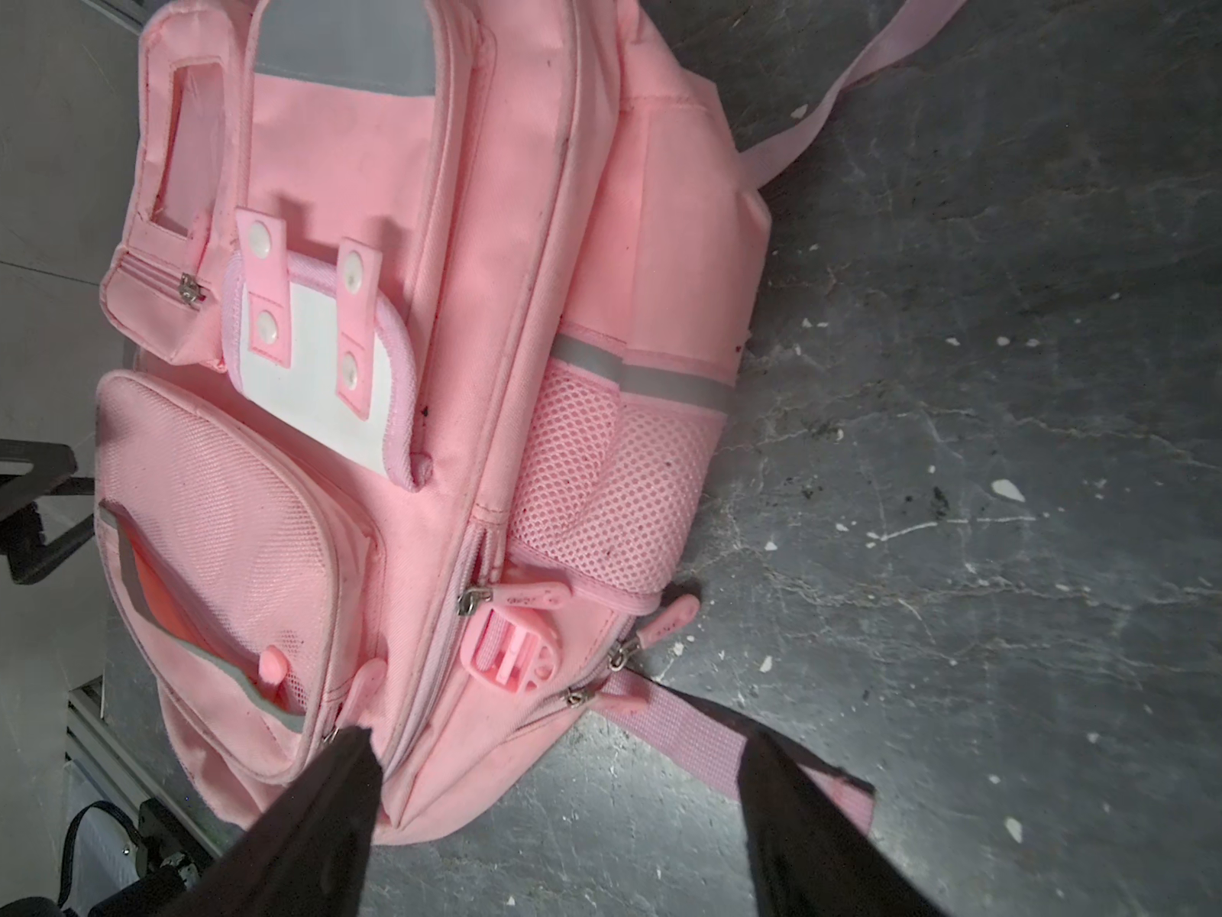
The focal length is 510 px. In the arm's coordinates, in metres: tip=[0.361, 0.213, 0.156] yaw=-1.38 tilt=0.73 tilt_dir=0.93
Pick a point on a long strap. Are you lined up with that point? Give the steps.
Long strap: pixel (916, 33)
Going straight down, the gripper lands at: (730, 599)
Error right in the image ≈ 0.071 m
Error up in the image ≈ 0.198 m
Image right, in the arm's axes = (cos(yaw), sin(yaw)) = (cos(-1.38), sin(-1.38)) = (0.190, -0.982)
Image up, in the arm's axes = (-sin(yaw), cos(yaw)) = (0.982, 0.190)
Move = error right × image right + error up × image up = 0.071 × (0.190, -0.982) + 0.198 × (0.982, 0.190) = (0.208, -0.032) m
New position = tip + move = (0.361, 0.213) + (0.208, -0.032) = (0.569, 0.181) m
Length of the move = √(0.208² + (-0.032)²) = 0.210 m
Lined up (within 0.02 m)? 0.210 ≥ 0.02, so no
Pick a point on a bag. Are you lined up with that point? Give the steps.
Bag: pixel (431, 281)
Going straight down, the gripper lands at: (730, 599)
Error right in the image ≈ -0.062 m
Error up in the image ≈ 0.104 m
Image right, in the arm's axes = (cos(yaw), sin(yaw)) = (cos(-1.38), sin(-1.38)) = (0.190, -0.982)
Image up, in the arm's axes = (-sin(yaw), cos(yaw)) = (0.982, 0.190)
Move = error right × image right + error up × image up = -0.062 × (0.190, -0.982) + 0.104 × (0.982, 0.190) = (0.090, 0.081) m
New position = tip + move = (0.361, 0.213) + (0.090, 0.081) = (0.451, 0.294) m
Length of the move = √(0.090² + 0.081²) = 0.121 m
Lined up (within 0.02 m)? 0.121 ≥ 0.02, so no
